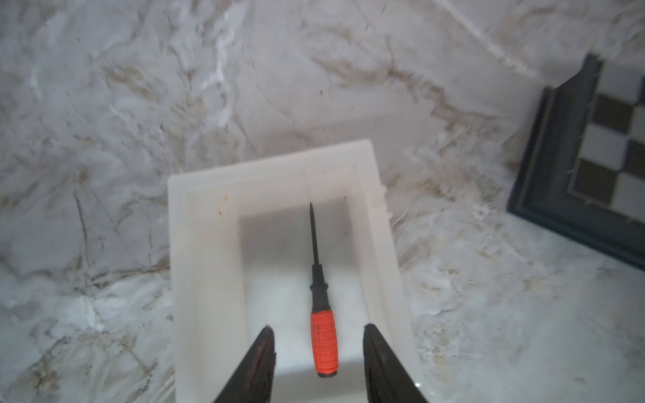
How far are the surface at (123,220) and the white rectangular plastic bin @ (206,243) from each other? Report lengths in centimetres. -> 12.7 centimetres
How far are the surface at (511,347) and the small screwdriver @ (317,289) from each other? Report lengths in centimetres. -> 15.7 centimetres
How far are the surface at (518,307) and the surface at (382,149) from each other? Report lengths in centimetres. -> 16.3 centimetres
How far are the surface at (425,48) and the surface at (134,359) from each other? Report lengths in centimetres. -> 37.6 centimetres
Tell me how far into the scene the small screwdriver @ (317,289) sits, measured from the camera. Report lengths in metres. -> 0.184 metres
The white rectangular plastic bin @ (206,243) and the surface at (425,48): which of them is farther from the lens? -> the surface at (425,48)
